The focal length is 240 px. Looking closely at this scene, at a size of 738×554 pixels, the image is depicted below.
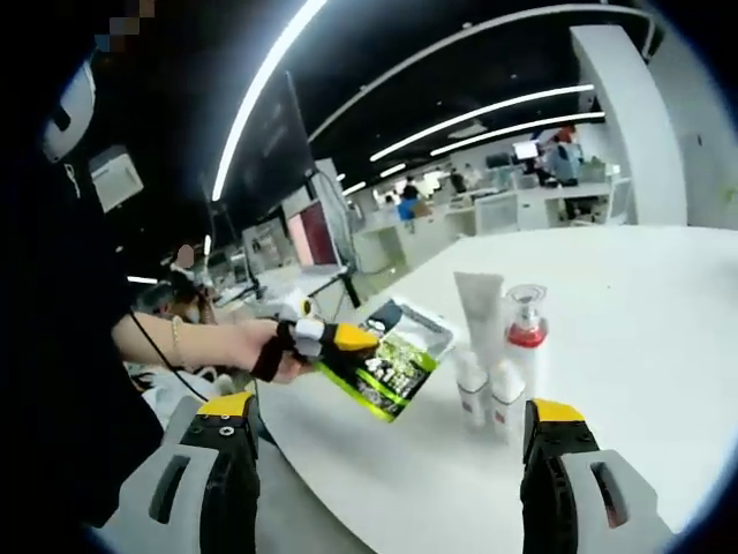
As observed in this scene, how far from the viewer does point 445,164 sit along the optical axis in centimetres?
484.5

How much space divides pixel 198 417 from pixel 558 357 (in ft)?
1.37

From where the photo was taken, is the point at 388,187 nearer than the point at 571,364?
No

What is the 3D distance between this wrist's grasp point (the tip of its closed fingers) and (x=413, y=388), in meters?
0.13

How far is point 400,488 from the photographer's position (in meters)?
0.20

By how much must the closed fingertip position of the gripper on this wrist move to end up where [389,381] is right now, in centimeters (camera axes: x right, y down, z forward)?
(-0.4, 4.9, 12.5)

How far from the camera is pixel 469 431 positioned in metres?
0.25

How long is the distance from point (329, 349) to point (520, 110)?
19.794ft

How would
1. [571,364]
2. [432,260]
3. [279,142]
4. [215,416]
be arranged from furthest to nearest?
[432,260], [279,142], [571,364], [215,416]

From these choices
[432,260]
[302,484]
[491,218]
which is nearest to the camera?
[302,484]

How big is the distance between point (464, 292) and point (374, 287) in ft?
10.33

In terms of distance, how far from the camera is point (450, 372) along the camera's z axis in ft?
1.22

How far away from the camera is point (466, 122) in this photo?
4.22m

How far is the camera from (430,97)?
10.379ft

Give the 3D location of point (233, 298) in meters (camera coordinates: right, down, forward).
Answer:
(-0.919, 0.076, 1.297)

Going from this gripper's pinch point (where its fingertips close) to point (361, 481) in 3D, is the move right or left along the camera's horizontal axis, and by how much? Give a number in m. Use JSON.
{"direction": "left", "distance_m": 0.037}

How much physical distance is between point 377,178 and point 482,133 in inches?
103.53

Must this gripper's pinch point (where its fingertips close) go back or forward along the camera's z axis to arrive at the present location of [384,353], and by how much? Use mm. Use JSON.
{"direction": "forward", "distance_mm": 147}

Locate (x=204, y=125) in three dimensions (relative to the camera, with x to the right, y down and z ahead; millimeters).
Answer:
(-2057, -1860, 1765)

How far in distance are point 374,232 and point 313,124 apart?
219.4 cm

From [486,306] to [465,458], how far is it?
179 millimetres

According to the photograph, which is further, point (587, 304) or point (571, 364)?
point (587, 304)

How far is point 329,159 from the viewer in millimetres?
4606

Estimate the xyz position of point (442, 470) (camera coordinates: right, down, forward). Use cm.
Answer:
(6.8, 21.0, 21.3)

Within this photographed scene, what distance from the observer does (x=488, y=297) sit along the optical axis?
0.720 ft

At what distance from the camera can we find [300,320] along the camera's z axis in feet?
0.93

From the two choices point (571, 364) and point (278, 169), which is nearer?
point (571, 364)
